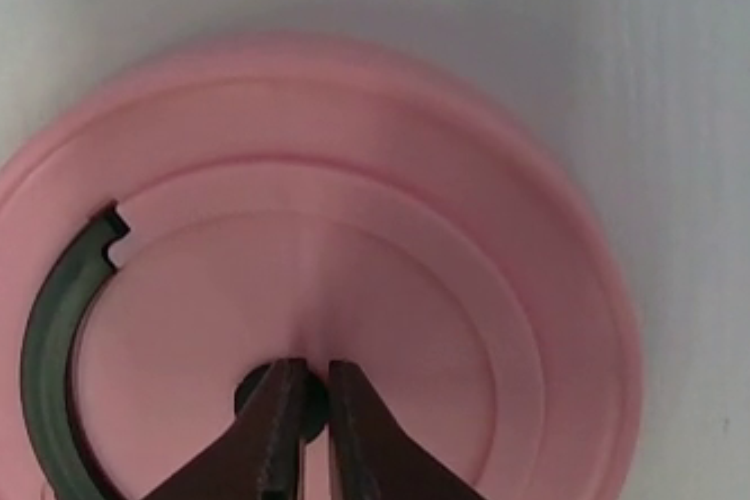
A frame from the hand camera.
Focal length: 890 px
### What's the z-distance of the pink lid at <323, 201> from the camera in inches?
Approximately 6 in

